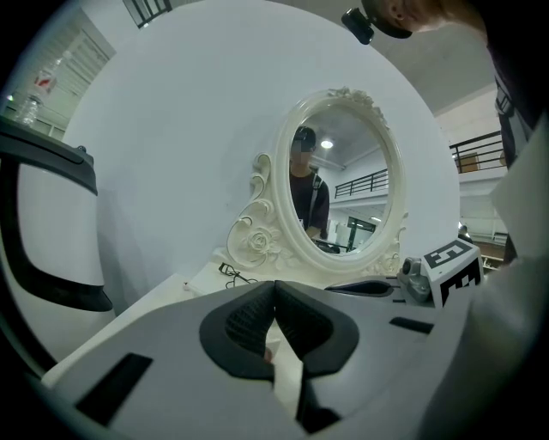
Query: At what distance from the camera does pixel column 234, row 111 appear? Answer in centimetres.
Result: 34.2
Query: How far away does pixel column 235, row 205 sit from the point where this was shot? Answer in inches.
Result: 14.5
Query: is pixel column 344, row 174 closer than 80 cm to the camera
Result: Yes
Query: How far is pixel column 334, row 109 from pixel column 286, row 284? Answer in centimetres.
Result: 60.6
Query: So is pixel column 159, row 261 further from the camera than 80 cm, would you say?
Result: No
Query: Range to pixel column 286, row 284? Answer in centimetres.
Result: 10.0
